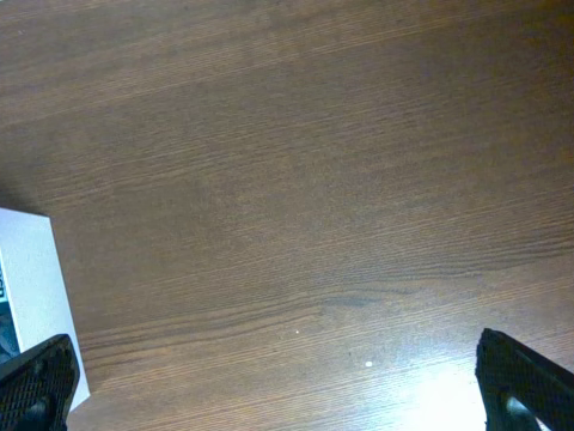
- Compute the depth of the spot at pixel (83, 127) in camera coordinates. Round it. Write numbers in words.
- Forty-one centimetres
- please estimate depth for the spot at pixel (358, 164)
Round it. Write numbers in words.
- Forty-two centimetres
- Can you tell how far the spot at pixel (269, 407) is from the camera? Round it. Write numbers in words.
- Thirty-nine centimetres
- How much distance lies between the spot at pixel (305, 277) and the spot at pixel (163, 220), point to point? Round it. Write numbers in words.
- Sixteen centimetres
